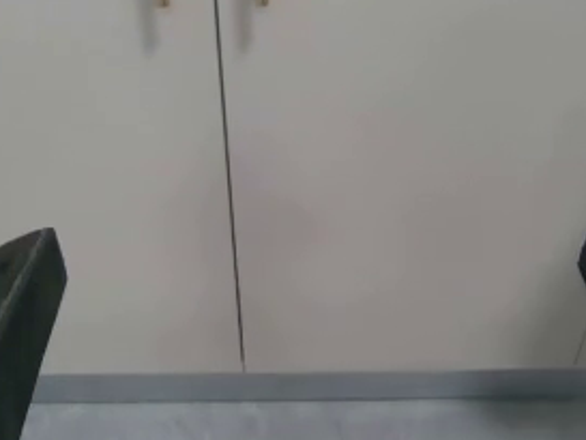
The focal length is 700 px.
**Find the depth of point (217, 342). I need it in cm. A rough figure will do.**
I'd say 84 cm.

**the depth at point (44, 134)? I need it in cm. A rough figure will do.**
It's 67 cm away.

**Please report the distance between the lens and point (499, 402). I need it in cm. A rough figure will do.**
Somewhere near 96 cm.

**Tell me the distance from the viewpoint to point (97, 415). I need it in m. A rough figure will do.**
Around 0.93 m.

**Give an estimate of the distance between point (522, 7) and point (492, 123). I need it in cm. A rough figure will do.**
I get 11 cm.

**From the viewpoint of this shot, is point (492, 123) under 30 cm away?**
No.

